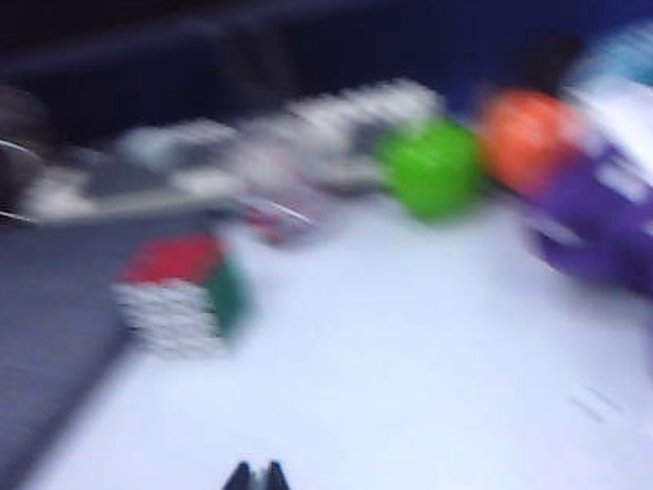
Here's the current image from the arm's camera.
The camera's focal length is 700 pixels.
distance camera to pixel <104, 403> - 46.2 centimeters
pixel <652, 127> compared to pixel <135, 171>, nearer - Pixel <652, 127>
3D dist pixel <104, 403> to pixel <149, 76> - 48.3 centimeters
range to pixel <56, 452> - 42.9 centimeters
camera depth of pixel <385, 459> - 35.6 centimeters
pixel <348, 16> z distance from camera - 72.4 centimeters
estimated 3D distance, pixel <348, 16> to pixel <135, 171> - 27.8 centimeters
pixel <56, 452> to pixel <652, 127> dist - 40.5 centimeters
